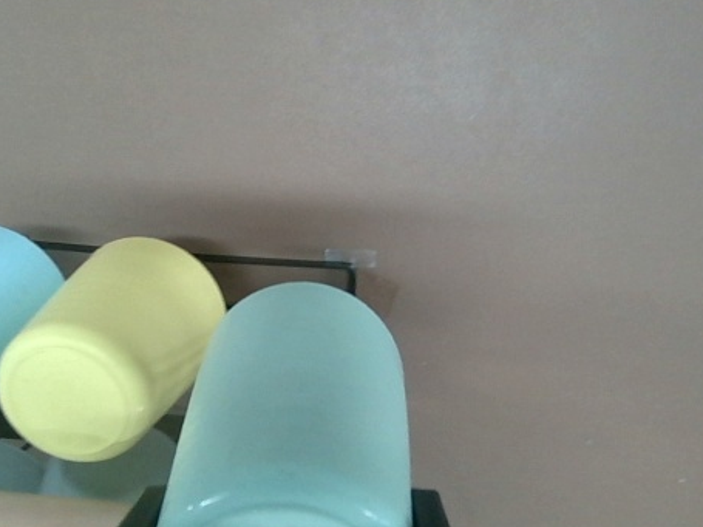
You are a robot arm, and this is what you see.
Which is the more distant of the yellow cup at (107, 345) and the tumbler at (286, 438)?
The yellow cup
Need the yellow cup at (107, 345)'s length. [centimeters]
Approximately 10.2 centimeters
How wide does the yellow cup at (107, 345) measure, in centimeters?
Approximately 6.1 centimeters
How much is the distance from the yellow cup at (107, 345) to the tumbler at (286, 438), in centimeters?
Approximately 10.4 centimeters
